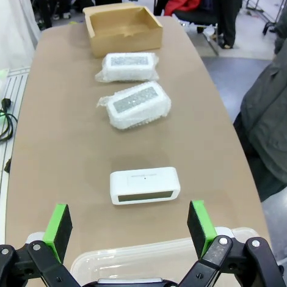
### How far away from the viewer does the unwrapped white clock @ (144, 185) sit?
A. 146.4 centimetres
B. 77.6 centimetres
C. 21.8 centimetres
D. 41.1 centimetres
D

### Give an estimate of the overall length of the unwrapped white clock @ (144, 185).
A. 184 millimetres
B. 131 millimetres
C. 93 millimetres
B

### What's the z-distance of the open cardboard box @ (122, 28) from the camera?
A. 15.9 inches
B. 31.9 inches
B

